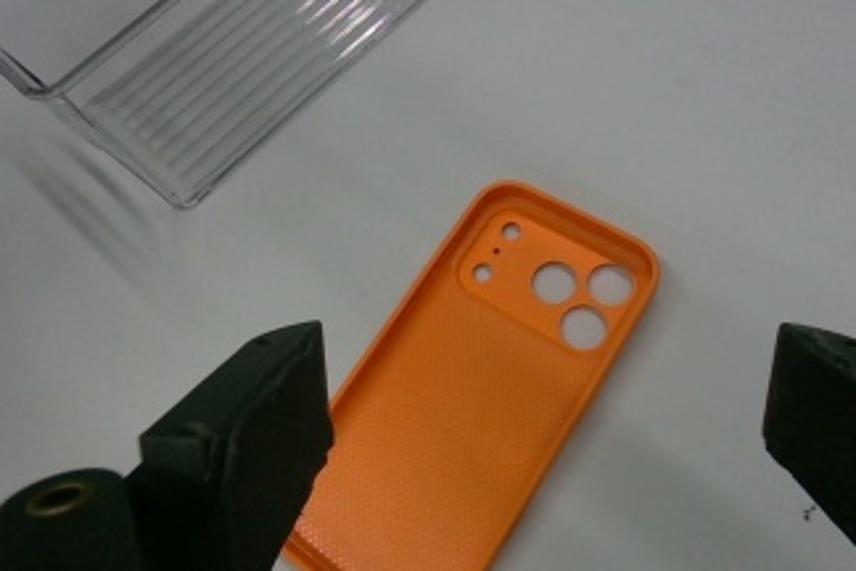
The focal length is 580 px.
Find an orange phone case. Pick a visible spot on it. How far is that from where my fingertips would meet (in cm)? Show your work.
Where the fingertips would meet: at (541, 349), depth ≈ 11.2 cm
Orange phone case: at (471, 384), depth ≈ 20.3 cm
Forward = object depth − fingertip depth = 20.3 − 11.2 = 9.1 cm
Right of the fingertips ≈ -1.7 cm
Down from the fingertips ≈ 1.8 cm
Straight-line distance = √(forward² + right² + down²) = √(9.1² + (-1.7)² + 1.8²) = 9.4 cm
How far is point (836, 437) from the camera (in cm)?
7.6
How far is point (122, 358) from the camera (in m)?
0.226
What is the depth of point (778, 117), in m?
0.228
